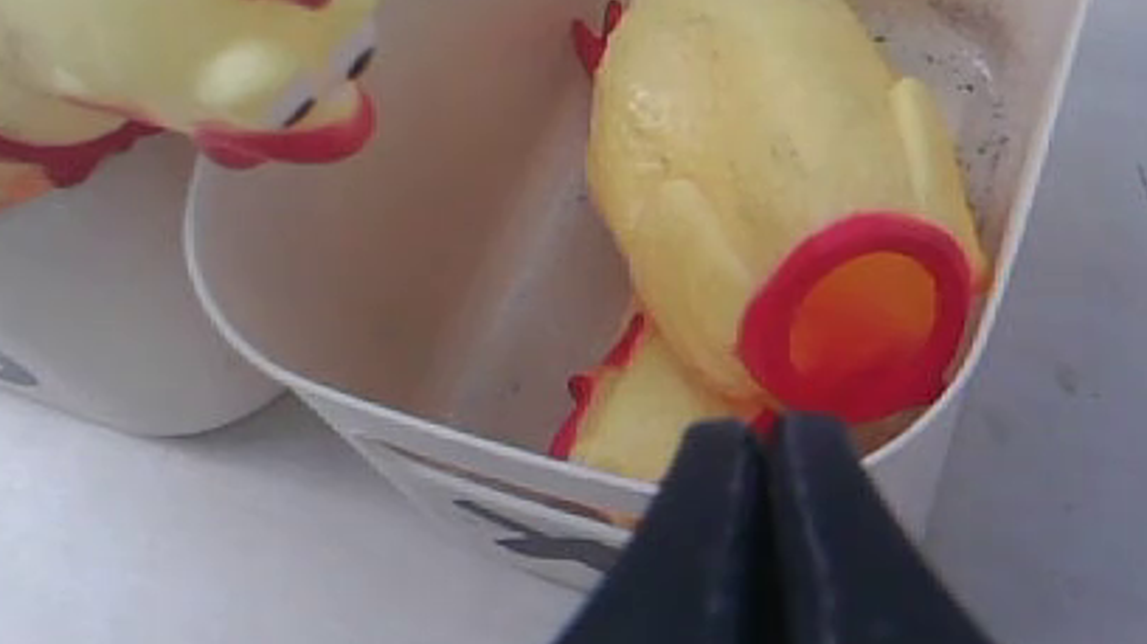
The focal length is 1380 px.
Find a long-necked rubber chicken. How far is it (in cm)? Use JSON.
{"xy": [777, 178], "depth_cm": 29.0}
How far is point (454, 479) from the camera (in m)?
0.31
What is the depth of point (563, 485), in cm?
26.8
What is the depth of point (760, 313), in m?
0.27
